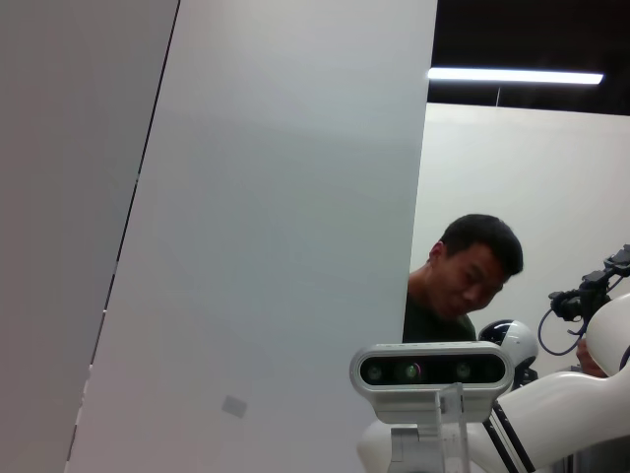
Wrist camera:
<question>If I'm looking through this camera, how far away is the point at <596, 158>?</question>
<answer>The depth is 306.3 cm.</answer>
<question>how far is the point at <267, 50> from the point at <595, 191> in real life</question>
<answer>Just about 255.6 cm.</answer>
<question>how much further is the point at <199, 17> than the point at <327, 360> from the cam</question>
<answer>The gap is 17.3 cm.</answer>
<question>Depth reading at the point at <222, 331>?</question>
<answer>The depth is 80.0 cm.</answer>
<question>How far back from the lens is the point at <267, 50>?</question>
<answer>Roughly 92.5 cm.</answer>
<question>Find the distance between the point at <199, 17> and the point at <255, 70>.</question>
<answer>Estimated: 13.4 cm.</answer>
<question>Nearer to camera: the point at <595, 191>, or the point at <255, 70>?</question>
<answer>I'd say the point at <255, 70>.</answer>
